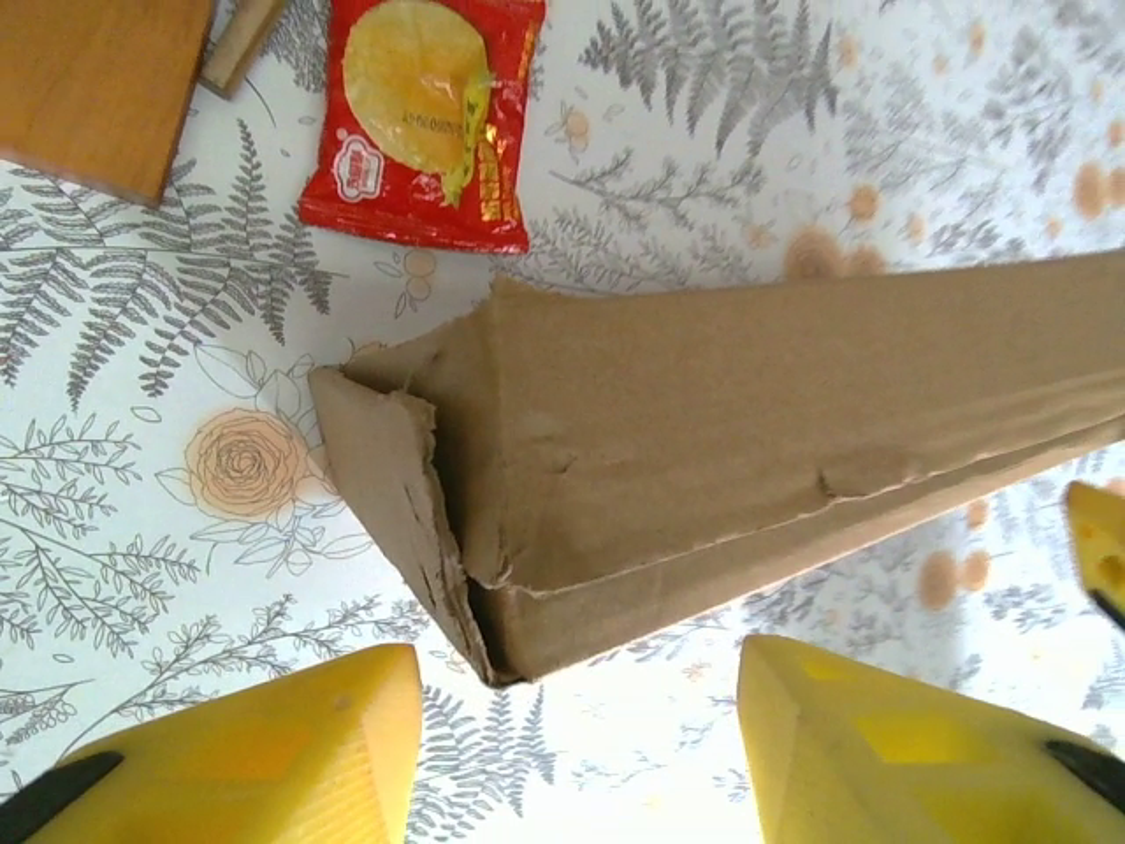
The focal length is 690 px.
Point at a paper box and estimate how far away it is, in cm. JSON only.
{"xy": [580, 473], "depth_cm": 11.4}
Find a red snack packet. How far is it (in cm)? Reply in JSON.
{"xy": [428, 74], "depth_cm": 25.1}
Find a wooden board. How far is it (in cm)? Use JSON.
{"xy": [95, 71], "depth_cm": 20.4}
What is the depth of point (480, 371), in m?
0.11
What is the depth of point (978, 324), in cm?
17.6
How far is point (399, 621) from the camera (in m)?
0.28
